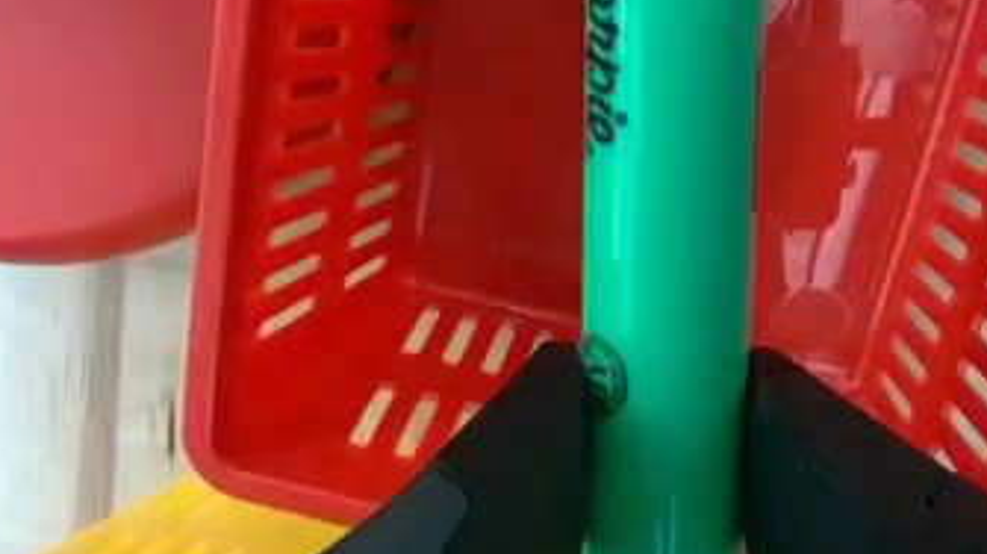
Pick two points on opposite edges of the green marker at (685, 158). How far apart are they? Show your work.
Real span: about 1.5 cm
Endpoints: (586, 155), (751, 160)
Span in the image = sqrt((751 - 586)^2 + (160 - 155)^2) = 165 px
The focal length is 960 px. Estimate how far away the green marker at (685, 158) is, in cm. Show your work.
Distance = focal length * real span / span in the image = 960 * 1.5 / 165 = 8.7 cm
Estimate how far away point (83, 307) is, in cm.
19.0
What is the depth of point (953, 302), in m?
0.144
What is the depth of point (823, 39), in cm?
15.6
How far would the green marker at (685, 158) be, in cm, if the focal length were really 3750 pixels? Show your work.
Distance = focal length * real span / span in the image = 3750 * 1.5 / 165 = 34.1 cm
